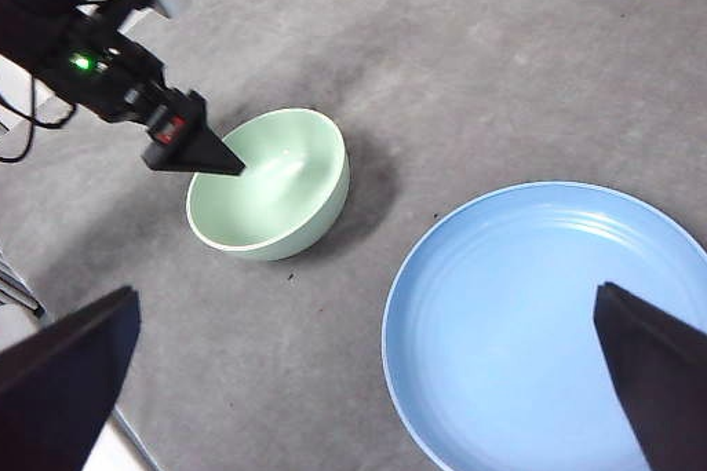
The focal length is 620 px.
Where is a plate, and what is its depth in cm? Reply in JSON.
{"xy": [500, 387], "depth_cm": 37.0}
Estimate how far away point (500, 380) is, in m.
0.372
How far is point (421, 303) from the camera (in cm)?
41.3
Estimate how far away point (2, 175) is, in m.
0.712
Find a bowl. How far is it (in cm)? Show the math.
Pixel: (268, 212)
Endpoints: (223, 250), (327, 118)
Size in pixels = √((327 − 223)² + (250 − 118)²) = 168 px
Actual size ≈ 13.8 cm
Depth = focal length × actual size / size in pixels = 620 × 13.8 / 168 = 50.9 cm
